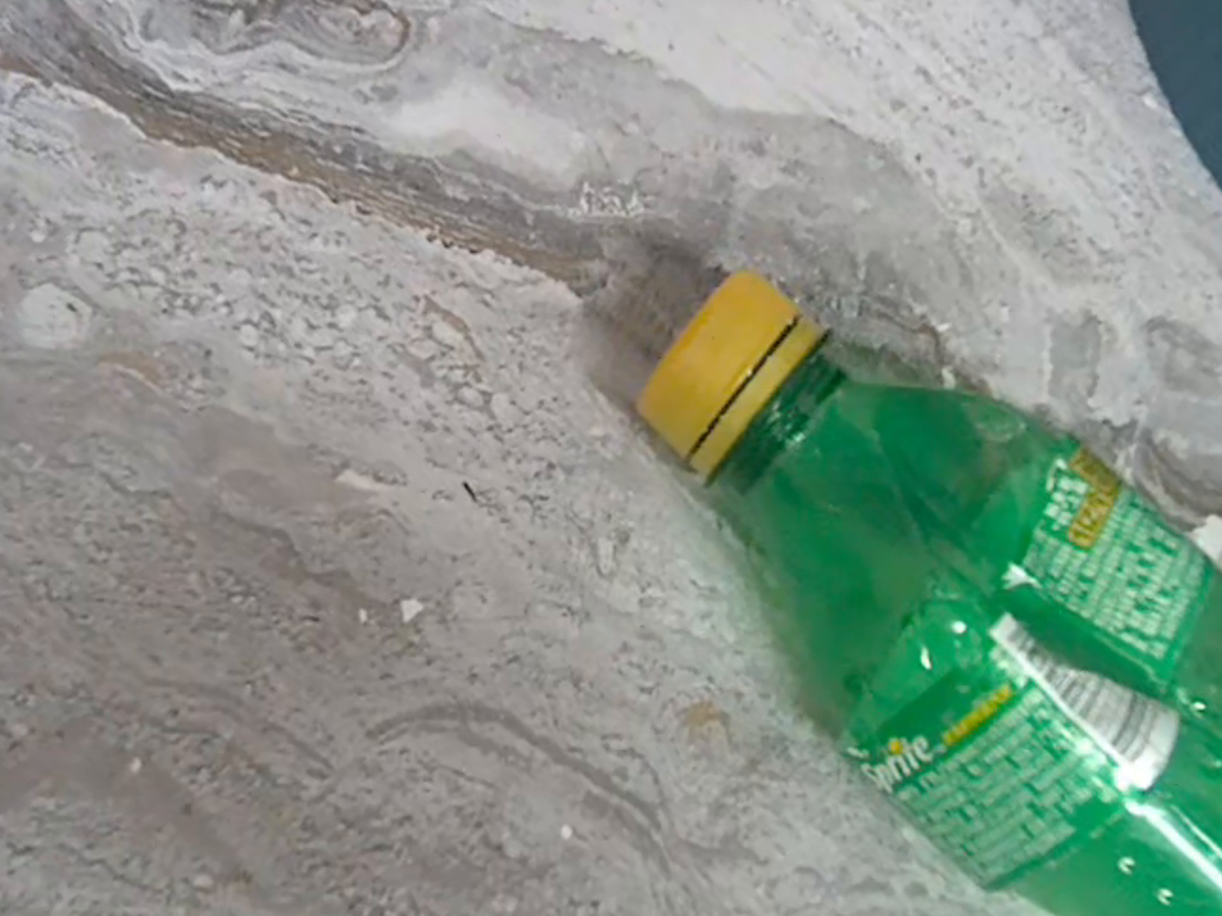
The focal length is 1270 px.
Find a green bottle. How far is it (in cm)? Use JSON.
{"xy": [1037, 661], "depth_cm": 18.3}
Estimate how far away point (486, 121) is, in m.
0.23
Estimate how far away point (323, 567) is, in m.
0.20
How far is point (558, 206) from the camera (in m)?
0.23
